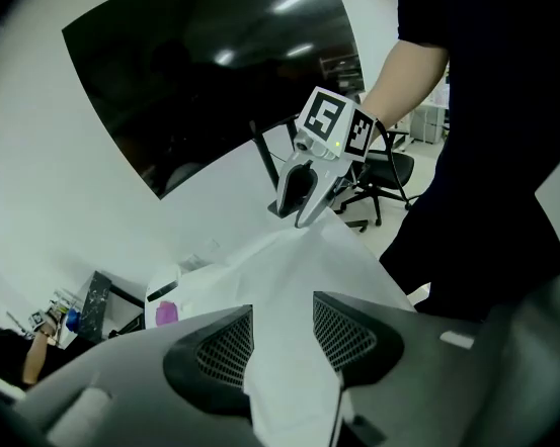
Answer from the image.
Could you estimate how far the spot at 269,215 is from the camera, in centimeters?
127 centimeters
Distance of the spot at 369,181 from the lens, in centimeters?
99 centimeters
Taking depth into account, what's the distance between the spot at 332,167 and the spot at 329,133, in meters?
0.05 meters
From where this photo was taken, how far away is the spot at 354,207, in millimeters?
1377 millimeters
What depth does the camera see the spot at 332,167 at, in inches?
8 inches
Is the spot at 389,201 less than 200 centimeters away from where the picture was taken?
Yes
